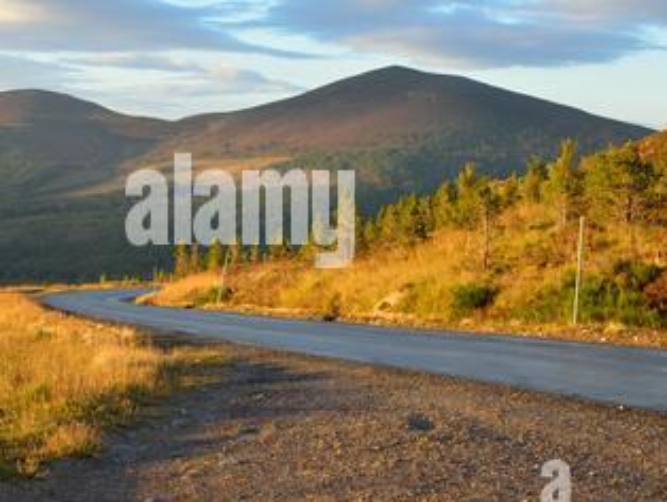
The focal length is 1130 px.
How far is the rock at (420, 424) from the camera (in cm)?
1252.3
